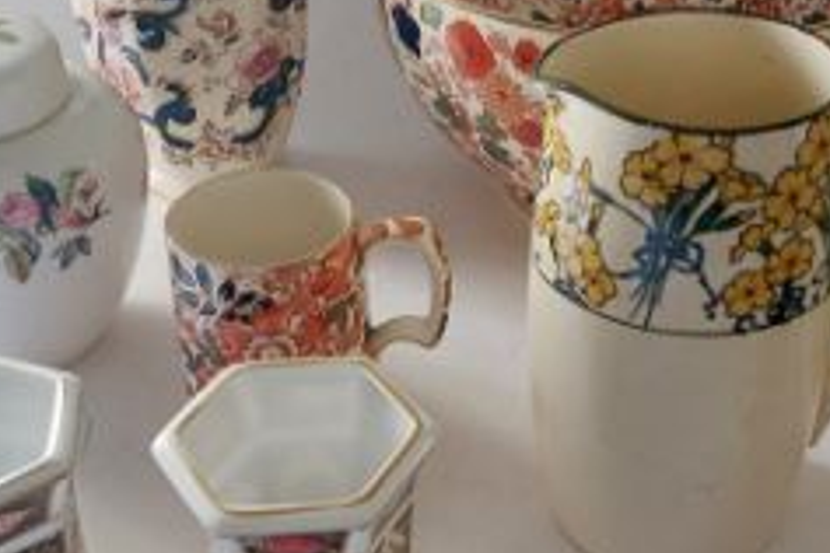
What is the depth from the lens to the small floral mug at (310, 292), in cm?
61.3
